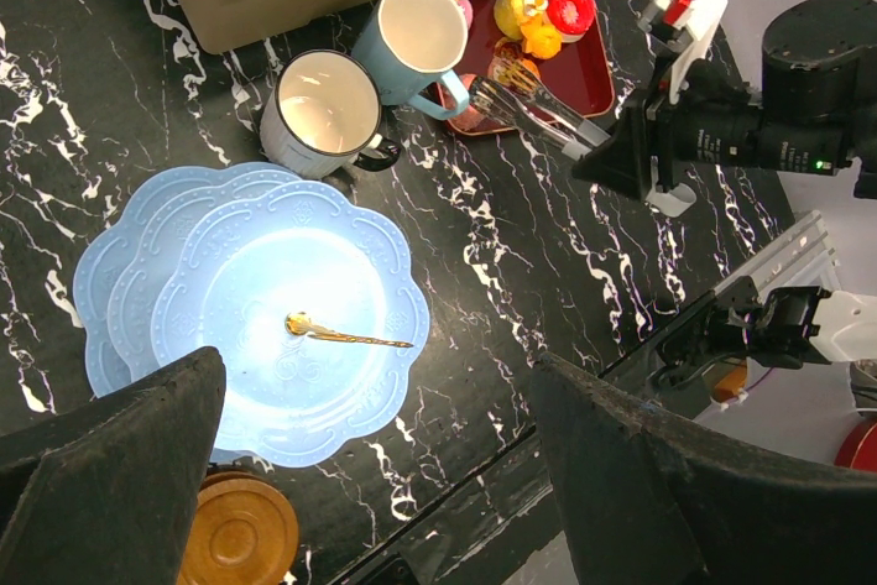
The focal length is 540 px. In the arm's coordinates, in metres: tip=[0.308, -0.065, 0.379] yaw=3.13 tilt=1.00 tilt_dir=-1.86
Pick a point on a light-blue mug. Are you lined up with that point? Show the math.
Light-blue mug: pixel (410, 47)
Going straight down, the gripper lands at: (265, 341)
Error right in the image ≈ 0.132 m
Error up in the image ≈ 0.241 m
Image right, in the arm's axes = (cos(yaw), sin(yaw)) = (cos(3.13), sin(3.13)) = (-1.000, 0.012)
Image up, in the arm's axes = (-sin(yaw), cos(yaw)) = (-0.012, -1.000)
Move = error right · image right + error up · image up = 0.132 · (-1.000, 0.012) + 0.241 · (-0.012, -1.000) = (-0.135, -0.239) m
New position = tip + move = (0.308, -0.065) + (-0.135, -0.239) = (0.173, -0.304) m
Distance to move = √((-0.135)² + (-0.239)²) = 0.274 m
Lined up (within 0.02 m)? 0.274 ≥ 0.02, so no
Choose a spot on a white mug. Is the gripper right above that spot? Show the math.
White mug: pixel (322, 114)
Going straight down, the gripper lands at: (265, 341)
Error right in the image ≈ 0.063 m
Error up in the image ≈ 0.178 m
Image right, in the arm's axes = (cos(yaw), sin(yaw)) = (cos(3.13), sin(3.13)) = (-1.000, 0.012)
Image up, in the arm's axes = (-sin(yaw), cos(yaw)) = (-0.012, -1.000)
Move = error right · image right + error up · image up = 0.063 · (-1.000, 0.012) + 0.178 · (-0.012, -1.000) = (-0.065, -0.177) m
New position = tip + move = (0.308, -0.065) + (-0.065, -0.177) = (0.243, -0.242) m
Distance to move = √((-0.065)² + (-0.177)²) = 0.189 m
Lined up (within 0.02 m)? 0.189 ≥ 0.02, so no
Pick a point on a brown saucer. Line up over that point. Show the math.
Brown saucer: pixel (241, 547)
Going straight down, the gripper lands at: (265, 341)
Error right in the image ≈ 0.015 m, after correcting for the viewing angle (in raw pixels, the point is left of the landing spot)
Error up in the image ≈ -0.181 m
Image right, in the arm's axes = (cos(yaw), sin(yaw)) = (cos(3.13), sin(3.13)) = (-1.000, 0.012)
Image up, in the arm's axes = (-sin(yaw), cos(yaw)) = (-0.012, -1.000)
Move = error right · image right + error up · image up = 0.015 · (-1.000, 0.012) + (-0.181) · (-0.012, -1.000) = (-0.013, 0.181) m
New position = tip + move = (0.308, -0.065) + (-0.013, 0.181) = (0.295, 0.116) m
Distance to move = √((-0.013)² + 0.181²) = 0.181 m
Lined up before moving (within 0.02 m)? 0.181 ≥ 0.02, so no
